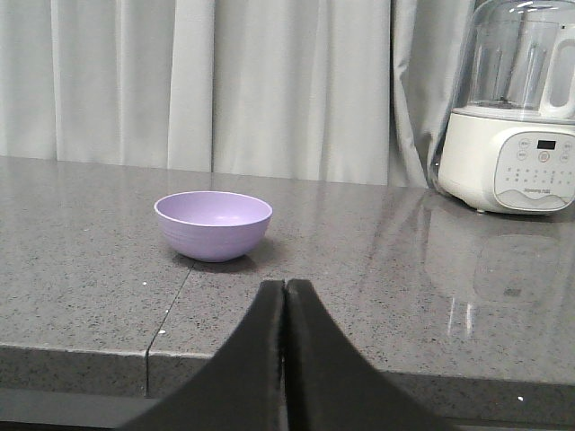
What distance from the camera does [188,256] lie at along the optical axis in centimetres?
49.6

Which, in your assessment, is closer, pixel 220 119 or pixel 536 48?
pixel 536 48

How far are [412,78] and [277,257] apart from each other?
0.581 m

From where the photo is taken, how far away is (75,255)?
0.506 meters

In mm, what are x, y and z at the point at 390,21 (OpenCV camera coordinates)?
(202, -357, 894)

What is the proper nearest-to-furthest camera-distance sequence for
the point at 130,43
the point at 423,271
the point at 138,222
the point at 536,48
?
the point at 423,271 → the point at 138,222 → the point at 536,48 → the point at 130,43

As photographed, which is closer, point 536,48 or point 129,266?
point 129,266

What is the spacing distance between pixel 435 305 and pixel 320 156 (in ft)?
1.830

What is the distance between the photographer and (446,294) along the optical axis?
48.3 centimetres

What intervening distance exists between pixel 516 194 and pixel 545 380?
0.470 m

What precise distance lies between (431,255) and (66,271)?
435 mm

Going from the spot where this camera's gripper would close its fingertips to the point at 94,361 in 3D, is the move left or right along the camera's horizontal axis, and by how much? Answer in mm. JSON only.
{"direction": "left", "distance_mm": 147}

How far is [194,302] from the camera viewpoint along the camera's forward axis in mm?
425

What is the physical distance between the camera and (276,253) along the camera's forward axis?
553mm

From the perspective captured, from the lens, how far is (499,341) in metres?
0.400

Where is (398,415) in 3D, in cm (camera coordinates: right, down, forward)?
(1.5, 3.0, 6.3)

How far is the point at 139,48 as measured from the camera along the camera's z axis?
90.3 cm

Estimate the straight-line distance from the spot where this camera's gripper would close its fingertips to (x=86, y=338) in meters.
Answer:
0.298

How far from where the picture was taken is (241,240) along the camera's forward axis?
1.566 ft

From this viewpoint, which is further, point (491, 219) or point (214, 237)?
point (491, 219)

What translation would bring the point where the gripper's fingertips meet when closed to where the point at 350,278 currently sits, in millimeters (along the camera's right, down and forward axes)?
(70, 56, 380)

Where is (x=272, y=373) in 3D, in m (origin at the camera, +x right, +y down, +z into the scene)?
(-0.003, 0.029, 0.076)

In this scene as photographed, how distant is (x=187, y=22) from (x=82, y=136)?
327 millimetres

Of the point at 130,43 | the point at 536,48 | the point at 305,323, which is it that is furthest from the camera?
the point at 130,43

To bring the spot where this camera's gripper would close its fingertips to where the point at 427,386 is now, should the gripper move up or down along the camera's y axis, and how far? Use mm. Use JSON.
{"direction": "down", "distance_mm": 114}

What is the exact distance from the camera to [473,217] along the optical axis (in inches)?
30.74

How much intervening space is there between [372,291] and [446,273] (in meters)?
0.118
